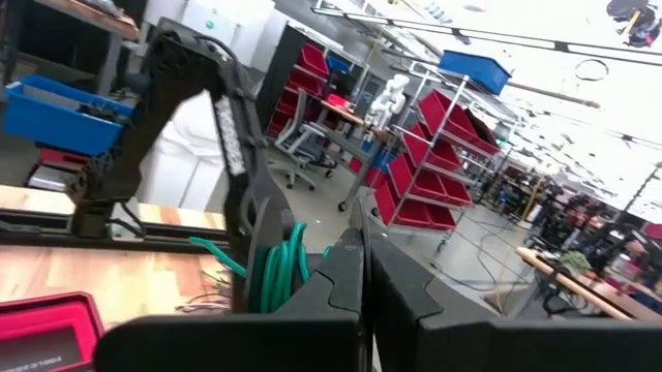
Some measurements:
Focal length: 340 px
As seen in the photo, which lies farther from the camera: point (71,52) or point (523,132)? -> point (523,132)
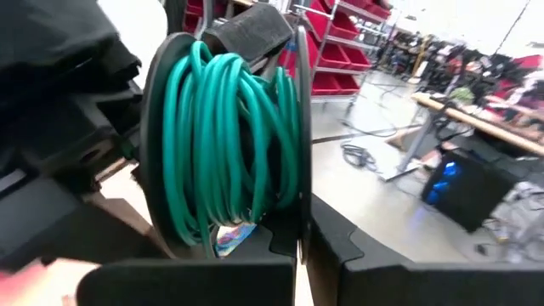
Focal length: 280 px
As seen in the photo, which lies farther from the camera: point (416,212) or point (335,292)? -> point (416,212)
